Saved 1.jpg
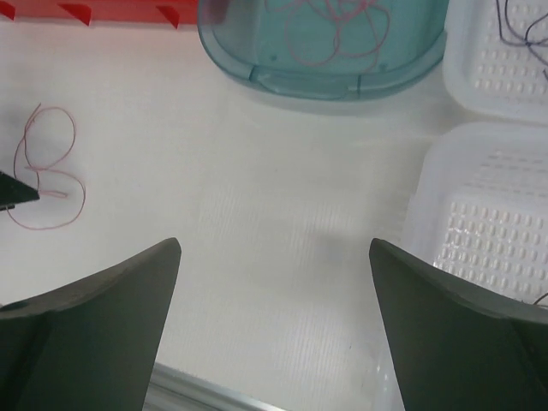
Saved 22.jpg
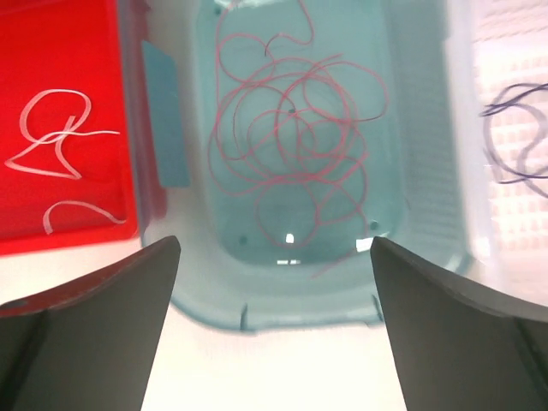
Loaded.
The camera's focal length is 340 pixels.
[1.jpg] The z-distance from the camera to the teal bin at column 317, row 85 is 12 inches.
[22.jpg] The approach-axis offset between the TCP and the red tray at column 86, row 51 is 11 inches.
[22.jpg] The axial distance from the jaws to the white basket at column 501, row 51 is 9 inches.
